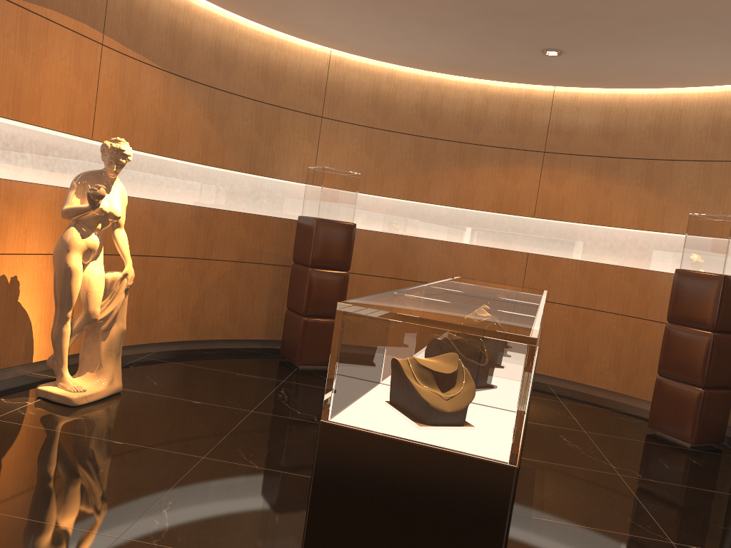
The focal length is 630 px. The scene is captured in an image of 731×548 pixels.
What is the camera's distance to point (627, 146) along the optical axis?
22.2 feet

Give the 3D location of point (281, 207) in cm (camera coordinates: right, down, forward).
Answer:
(-90, -72, 682)

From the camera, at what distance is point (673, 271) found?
6.45 m

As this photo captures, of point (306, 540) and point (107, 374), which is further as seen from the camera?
point (107, 374)

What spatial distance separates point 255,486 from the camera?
341 cm

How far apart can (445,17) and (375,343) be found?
13.8 ft

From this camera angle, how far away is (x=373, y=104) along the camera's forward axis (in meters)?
7.13

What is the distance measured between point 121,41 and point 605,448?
16.7 ft

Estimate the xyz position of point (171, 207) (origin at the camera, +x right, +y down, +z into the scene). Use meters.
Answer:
(-1.82, -0.62, 5.94)

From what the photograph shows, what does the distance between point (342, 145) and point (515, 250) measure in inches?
91.0

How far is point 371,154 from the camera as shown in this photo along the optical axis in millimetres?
7185

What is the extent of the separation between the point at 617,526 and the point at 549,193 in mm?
4317

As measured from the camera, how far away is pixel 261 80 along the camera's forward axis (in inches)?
255

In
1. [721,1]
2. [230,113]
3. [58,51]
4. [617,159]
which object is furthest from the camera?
[617,159]

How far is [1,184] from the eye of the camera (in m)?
4.28

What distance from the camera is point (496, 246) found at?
733 cm

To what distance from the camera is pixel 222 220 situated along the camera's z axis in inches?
252

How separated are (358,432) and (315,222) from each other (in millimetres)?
4348

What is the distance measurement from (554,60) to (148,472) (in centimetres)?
507

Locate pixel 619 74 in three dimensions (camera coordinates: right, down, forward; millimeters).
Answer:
(2505, -1964, 6230)

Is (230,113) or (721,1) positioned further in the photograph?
(230,113)

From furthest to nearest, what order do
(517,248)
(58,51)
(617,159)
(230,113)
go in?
(517,248)
(617,159)
(230,113)
(58,51)

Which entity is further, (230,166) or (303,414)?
(230,166)
